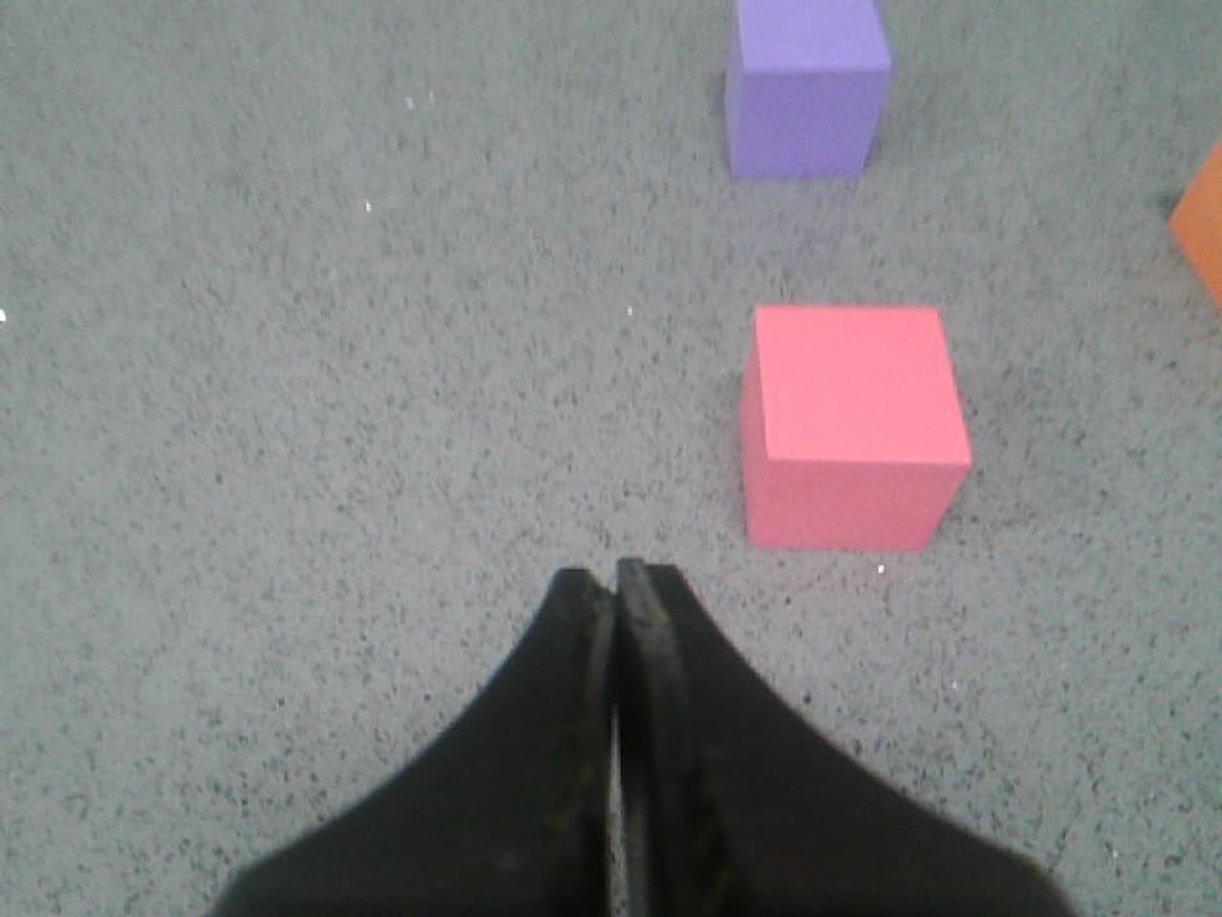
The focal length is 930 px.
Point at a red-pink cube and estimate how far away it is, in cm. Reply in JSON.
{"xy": [854, 434], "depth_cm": 28.3}
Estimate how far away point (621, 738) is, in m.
0.113
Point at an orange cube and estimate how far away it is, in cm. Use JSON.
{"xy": [1194, 243], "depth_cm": 39.7}
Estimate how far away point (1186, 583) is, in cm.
31.9
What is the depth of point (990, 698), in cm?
29.8
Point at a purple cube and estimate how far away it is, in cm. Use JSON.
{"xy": [808, 77], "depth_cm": 39.0}
